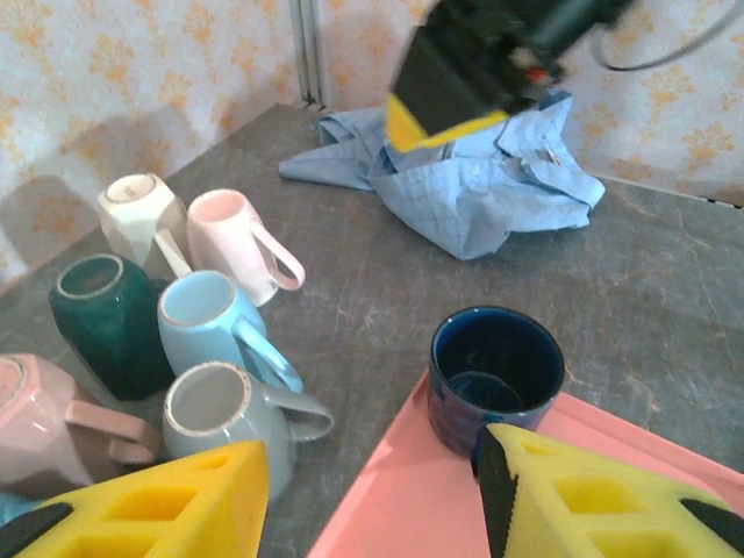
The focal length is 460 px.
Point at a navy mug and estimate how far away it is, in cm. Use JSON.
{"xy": [496, 369], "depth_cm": 37.3}
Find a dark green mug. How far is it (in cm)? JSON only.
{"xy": [105, 297], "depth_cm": 33.0}
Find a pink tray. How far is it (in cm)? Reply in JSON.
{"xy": [412, 505], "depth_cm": 32.4}
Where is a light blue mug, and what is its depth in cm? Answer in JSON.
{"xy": [210, 322], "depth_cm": 31.8}
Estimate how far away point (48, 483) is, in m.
0.29
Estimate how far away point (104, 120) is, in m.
0.54
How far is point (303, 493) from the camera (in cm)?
33.5
